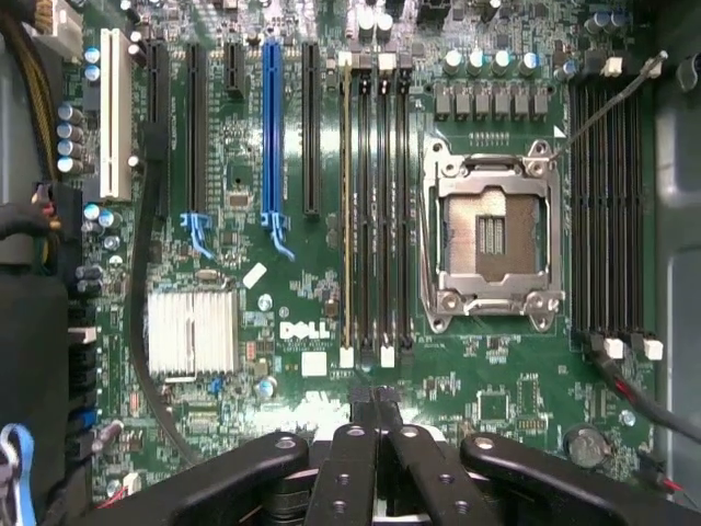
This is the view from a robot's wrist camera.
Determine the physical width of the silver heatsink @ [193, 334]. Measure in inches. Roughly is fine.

2 in

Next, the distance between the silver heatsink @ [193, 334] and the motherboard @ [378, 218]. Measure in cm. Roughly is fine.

11 cm

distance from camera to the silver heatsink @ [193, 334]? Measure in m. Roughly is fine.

0.22 m

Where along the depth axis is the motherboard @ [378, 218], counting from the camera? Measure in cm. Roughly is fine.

23 cm

